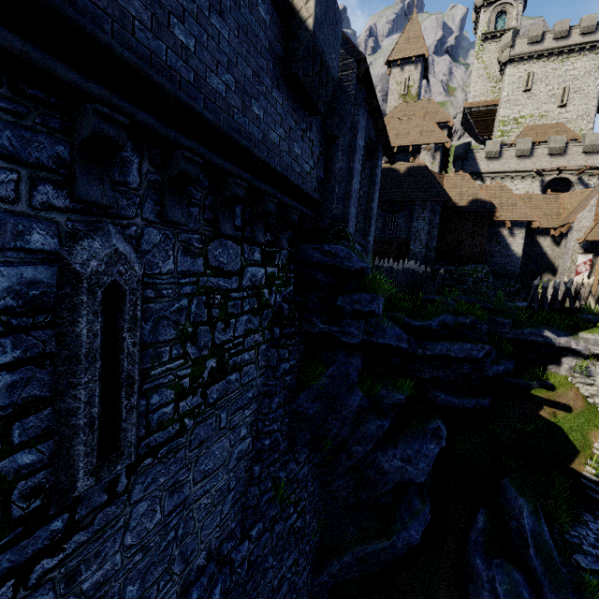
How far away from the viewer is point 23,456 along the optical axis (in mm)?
2691

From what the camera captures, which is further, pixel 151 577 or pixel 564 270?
pixel 564 270

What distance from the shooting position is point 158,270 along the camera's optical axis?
12.4ft

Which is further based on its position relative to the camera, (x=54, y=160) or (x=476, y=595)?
(x=476, y=595)

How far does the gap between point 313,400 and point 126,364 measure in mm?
5856

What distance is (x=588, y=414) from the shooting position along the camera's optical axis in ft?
46.4

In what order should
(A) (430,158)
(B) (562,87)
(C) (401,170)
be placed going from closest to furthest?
1. (C) (401,170)
2. (A) (430,158)
3. (B) (562,87)

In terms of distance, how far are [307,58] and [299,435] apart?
27.5 ft

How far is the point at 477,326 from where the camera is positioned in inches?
524

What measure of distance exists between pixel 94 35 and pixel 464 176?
2553 centimetres

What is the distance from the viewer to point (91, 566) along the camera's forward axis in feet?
11.2

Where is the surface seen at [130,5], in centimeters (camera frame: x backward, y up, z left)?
(-268, 263, 151)

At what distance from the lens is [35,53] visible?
2164 mm

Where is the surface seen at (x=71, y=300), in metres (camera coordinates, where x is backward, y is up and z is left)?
(-2.82, -0.01, 2.15)

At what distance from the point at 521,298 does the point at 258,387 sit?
23.6 metres

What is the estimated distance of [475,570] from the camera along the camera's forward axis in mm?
9250

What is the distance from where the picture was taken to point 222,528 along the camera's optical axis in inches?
231

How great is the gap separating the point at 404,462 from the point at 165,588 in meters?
7.86

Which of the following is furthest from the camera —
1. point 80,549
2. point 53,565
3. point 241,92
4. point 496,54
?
point 496,54

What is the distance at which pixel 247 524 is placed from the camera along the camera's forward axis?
657 centimetres

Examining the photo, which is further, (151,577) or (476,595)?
(476,595)

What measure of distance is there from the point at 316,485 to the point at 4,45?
1062 cm

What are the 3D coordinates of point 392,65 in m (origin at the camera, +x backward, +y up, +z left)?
(-31.16, 24.39, -9.69)
